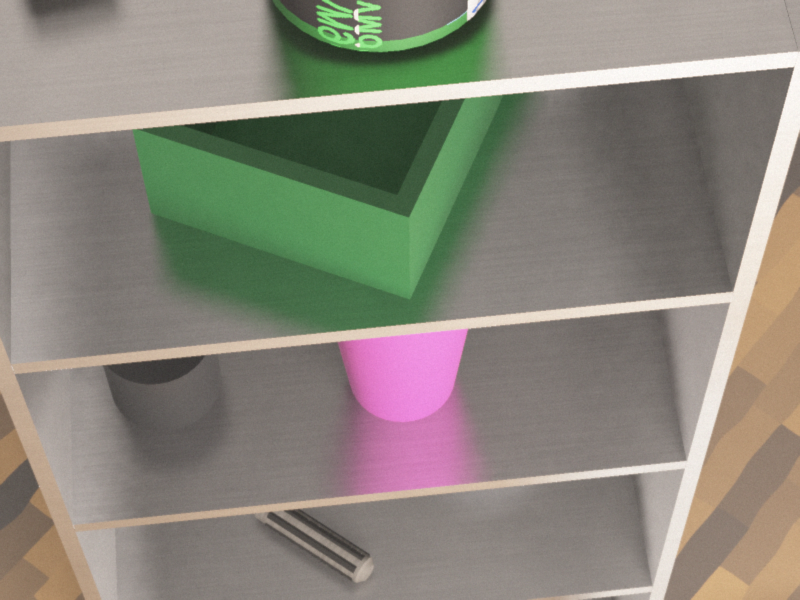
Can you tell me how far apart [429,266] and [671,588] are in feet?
1.554

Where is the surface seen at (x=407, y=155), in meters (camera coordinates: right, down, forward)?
(0.003, -0.058, 0.752)

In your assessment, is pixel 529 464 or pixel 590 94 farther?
pixel 529 464

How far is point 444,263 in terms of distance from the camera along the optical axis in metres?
0.730

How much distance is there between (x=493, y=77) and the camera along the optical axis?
23.31 inches

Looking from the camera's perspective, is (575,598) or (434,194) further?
(575,598)

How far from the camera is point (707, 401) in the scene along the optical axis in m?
0.798

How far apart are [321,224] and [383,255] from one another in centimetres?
2.6

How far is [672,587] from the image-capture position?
1137 millimetres

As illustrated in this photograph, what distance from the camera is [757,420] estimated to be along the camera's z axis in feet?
3.919

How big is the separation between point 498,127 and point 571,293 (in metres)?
0.083

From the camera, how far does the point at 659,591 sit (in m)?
0.979

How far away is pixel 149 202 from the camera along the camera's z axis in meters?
0.736

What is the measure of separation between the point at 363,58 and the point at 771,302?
69.6cm

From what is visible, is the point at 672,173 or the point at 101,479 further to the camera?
the point at 101,479

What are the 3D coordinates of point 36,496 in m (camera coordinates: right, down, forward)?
(-0.226, 0.122, 1.173)

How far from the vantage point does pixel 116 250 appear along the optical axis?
734 mm

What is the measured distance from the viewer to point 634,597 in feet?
3.403

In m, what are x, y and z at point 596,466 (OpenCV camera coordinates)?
(0.088, 0.075, 0.847)

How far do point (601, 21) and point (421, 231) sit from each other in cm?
13.0

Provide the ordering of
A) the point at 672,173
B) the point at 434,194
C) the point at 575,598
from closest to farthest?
the point at 434,194, the point at 672,173, the point at 575,598

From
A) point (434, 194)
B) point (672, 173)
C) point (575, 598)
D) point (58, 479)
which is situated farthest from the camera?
point (575, 598)

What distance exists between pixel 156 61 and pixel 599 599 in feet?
2.030
